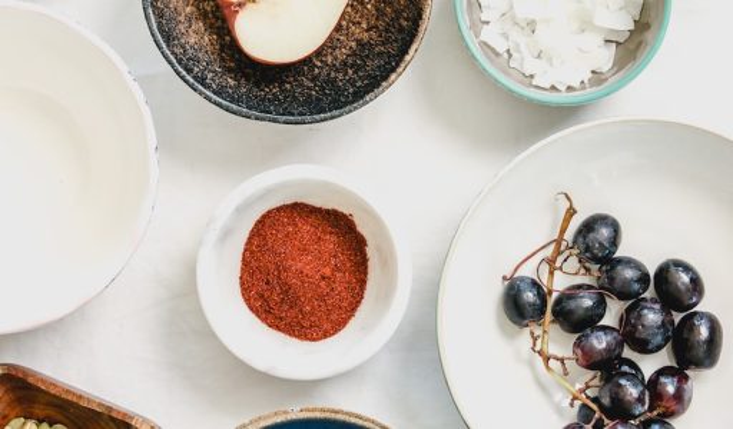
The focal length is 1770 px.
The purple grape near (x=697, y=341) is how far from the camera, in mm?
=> 761 mm
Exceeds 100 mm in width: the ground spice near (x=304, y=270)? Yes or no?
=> no
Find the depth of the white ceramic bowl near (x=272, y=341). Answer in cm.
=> 78.9 cm
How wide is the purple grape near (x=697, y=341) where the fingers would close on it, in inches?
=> 0.8 in
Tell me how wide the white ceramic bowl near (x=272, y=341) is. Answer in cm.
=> 9.3 cm
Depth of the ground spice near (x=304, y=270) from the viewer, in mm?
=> 779 mm
